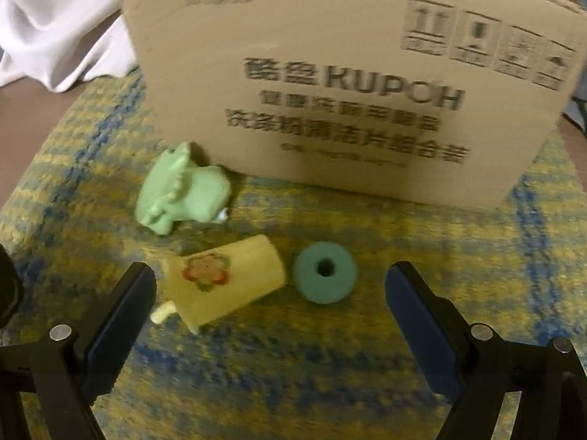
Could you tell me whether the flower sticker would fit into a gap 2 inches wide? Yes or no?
yes

